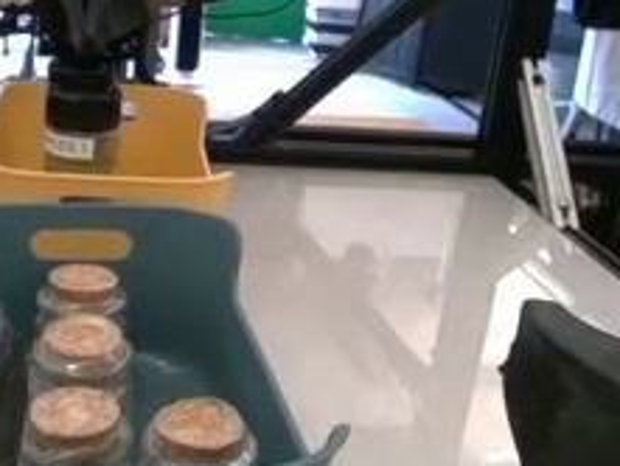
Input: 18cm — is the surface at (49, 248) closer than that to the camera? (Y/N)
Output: N
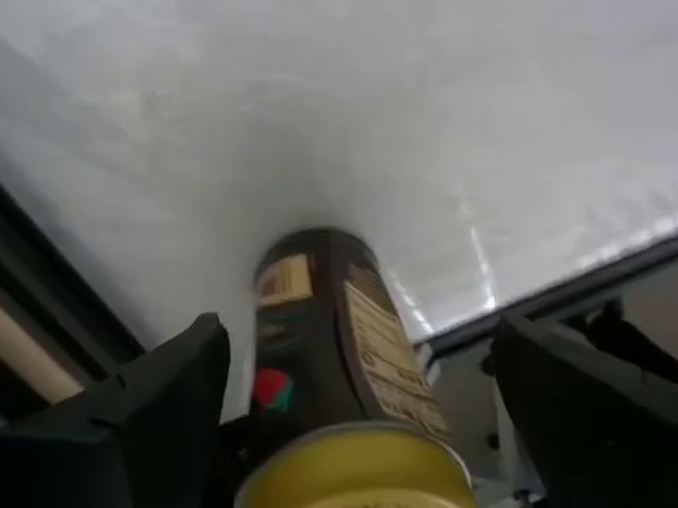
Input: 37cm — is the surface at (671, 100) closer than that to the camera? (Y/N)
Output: Y
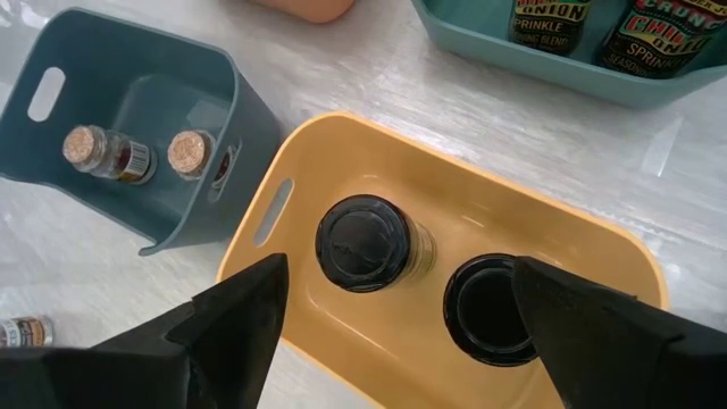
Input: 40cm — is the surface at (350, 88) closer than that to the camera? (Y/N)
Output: Y
